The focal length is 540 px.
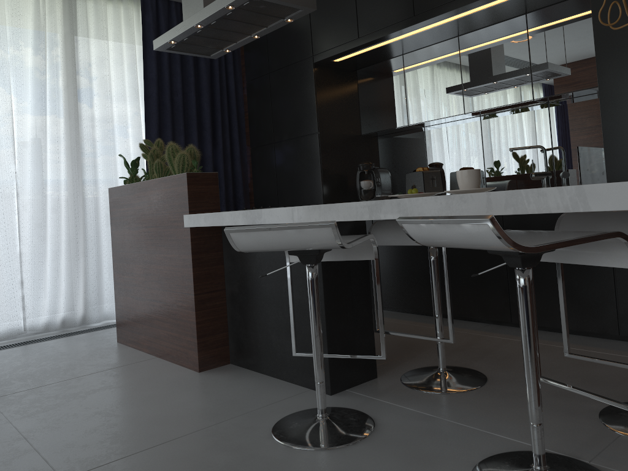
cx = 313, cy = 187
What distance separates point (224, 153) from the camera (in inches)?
189

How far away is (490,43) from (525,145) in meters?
0.72

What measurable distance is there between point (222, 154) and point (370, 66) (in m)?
1.47

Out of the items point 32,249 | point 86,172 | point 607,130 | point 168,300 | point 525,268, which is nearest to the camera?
point 525,268

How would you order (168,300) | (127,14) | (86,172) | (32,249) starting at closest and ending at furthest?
1. (168,300)
2. (32,249)
3. (86,172)
4. (127,14)

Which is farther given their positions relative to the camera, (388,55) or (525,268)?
(388,55)

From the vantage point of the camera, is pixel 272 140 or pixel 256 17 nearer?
pixel 256 17

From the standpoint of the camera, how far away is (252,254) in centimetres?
253

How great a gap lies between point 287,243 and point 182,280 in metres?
1.21

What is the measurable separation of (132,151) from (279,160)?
118 centimetres

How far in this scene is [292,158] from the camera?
14.5 ft

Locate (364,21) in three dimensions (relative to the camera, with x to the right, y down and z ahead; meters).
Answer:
(0.35, -1.16, 3.78)

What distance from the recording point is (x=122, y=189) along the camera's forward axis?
3.24 m

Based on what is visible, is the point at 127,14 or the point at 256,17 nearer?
the point at 256,17

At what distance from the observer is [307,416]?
1910 mm

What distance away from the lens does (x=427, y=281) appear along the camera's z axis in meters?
3.44

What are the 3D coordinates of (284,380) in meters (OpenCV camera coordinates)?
(-0.13, 0.85, 2.38)

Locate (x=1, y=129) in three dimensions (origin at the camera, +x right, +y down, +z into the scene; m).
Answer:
(-2.14, -0.40, 3.70)

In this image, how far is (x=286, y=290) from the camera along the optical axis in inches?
92.6

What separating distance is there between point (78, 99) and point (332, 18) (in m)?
1.97

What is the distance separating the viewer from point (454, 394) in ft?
6.80

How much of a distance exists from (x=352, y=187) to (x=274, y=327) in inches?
83.3

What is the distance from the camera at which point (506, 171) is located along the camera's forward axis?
3.74 metres
